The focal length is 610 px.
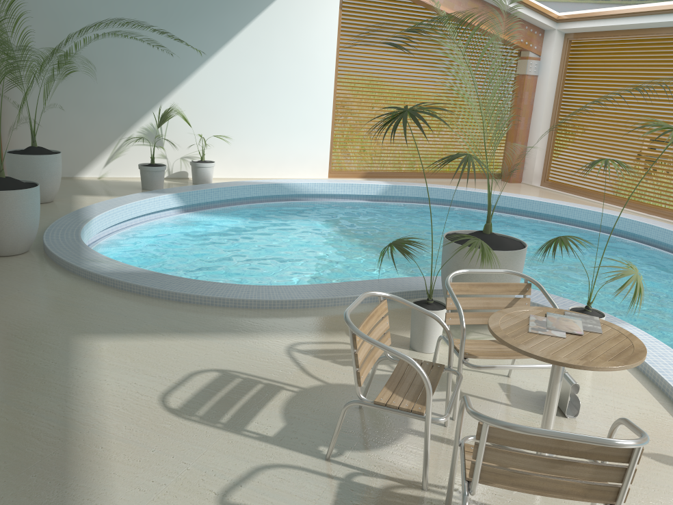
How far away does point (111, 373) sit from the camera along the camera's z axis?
11.9ft

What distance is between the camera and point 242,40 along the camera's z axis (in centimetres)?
1019

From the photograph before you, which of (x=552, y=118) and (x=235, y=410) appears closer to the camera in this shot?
(x=235, y=410)

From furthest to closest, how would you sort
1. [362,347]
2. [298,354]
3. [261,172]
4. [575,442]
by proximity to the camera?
[261,172], [298,354], [362,347], [575,442]

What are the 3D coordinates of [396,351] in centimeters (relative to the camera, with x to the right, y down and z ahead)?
(26, 44, 268)

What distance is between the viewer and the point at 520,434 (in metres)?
2.07

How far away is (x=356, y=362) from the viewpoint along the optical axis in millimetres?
2789

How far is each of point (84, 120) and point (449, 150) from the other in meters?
11.3

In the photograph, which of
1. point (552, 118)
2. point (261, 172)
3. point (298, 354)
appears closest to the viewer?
point (298, 354)

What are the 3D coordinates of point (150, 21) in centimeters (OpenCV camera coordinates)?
(-293, -364, 958)

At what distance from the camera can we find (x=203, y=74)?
10104mm

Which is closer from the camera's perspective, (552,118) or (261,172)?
(261,172)

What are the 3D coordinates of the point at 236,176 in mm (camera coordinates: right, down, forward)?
(-1781, -1344, 10788)

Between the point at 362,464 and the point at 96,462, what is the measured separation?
1251 mm

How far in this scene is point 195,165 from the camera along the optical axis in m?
9.88

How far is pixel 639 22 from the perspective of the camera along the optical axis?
10027 millimetres

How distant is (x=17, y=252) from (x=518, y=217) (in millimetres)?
7837

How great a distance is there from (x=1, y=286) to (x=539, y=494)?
174 inches

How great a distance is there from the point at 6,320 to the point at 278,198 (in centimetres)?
645

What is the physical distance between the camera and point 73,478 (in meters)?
2.69

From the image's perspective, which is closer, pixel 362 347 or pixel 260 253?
pixel 362 347

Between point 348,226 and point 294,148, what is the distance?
2762 millimetres

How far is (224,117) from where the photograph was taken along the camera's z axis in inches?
410
